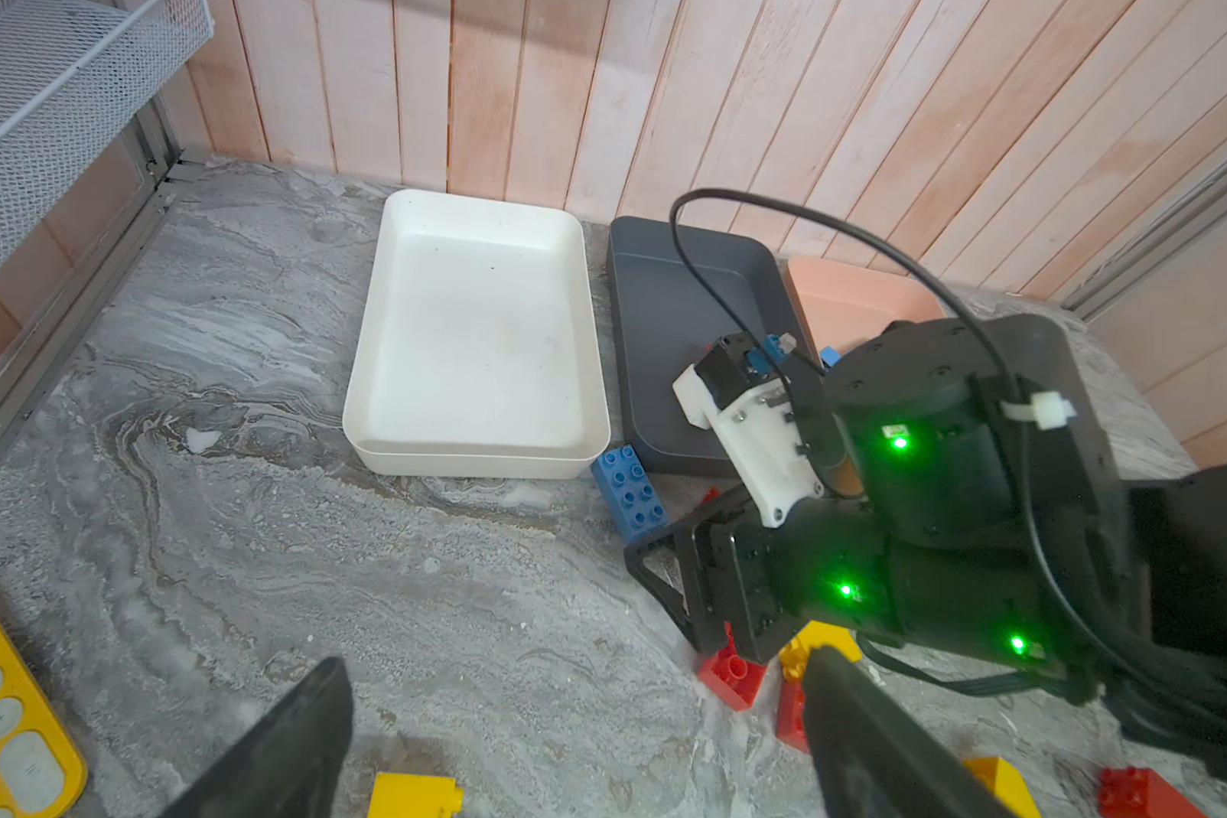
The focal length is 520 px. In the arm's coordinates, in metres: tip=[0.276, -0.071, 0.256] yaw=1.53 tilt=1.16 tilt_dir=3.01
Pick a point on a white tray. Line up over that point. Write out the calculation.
White tray: pixel (477, 343)
Where the gripper would land: (482, 785)
Gap right in the picture ≈ -0.035 m
Gap up in the picture ≈ 0.293 m
Picture right, in the arm's axes = (cos(yaw), sin(yaw)) = (cos(1.53), sin(1.53)) = (0.041, 0.999)
Picture up, in the arm's axes = (-sin(yaw), cos(yaw)) = (-0.999, 0.041)
Move = gap right × picture right + gap up × picture up = -0.035 × (0.041, 0.999) + 0.293 × (-0.999, 0.041) = (-0.294, -0.023) m
New position = tip + move = (0.276, -0.071) + (-0.294, -0.023) = (-0.018, -0.094) m
Length of the move = √((-0.294)² + (-0.023)²) = 0.295 m
Lined up already (within 0.02 m)? 0.295 ≥ 0.02, so no
